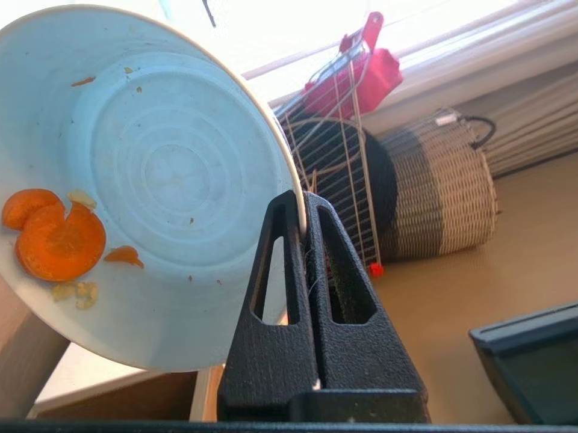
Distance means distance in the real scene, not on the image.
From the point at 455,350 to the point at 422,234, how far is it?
0.304 m

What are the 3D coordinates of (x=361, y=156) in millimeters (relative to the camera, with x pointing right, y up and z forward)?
(173, 145, 944)

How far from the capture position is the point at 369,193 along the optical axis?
97.3cm

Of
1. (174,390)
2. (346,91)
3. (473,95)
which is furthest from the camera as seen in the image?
(473,95)

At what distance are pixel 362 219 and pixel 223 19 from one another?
0.949 metres

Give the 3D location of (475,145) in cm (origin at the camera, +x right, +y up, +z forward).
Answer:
(46.2, 17.6, 98.8)

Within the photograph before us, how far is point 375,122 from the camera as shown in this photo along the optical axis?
1128mm

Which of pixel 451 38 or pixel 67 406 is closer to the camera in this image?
pixel 67 406

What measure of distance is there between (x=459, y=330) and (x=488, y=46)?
0.757 meters

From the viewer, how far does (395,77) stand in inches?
36.77

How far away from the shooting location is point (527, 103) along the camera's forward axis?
116.4 cm

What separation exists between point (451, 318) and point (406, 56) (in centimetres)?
72.4

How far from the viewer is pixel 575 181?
3.836 feet

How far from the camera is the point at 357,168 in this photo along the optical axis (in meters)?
0.957

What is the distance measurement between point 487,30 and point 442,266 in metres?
0.666

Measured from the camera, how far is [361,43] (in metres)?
0.861

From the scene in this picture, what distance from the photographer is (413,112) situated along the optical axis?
3.744 ft

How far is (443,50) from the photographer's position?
3.581 feet

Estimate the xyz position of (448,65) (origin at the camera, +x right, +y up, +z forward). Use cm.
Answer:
(43.1, 41.0, 107.2)

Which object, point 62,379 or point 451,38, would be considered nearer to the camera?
point 62,379

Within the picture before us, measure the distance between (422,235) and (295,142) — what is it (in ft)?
1.368

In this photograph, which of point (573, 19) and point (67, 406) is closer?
point (67, 406)

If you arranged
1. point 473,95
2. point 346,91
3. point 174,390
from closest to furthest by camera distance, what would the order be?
point 174,390 < point 346,91 < point 473,95
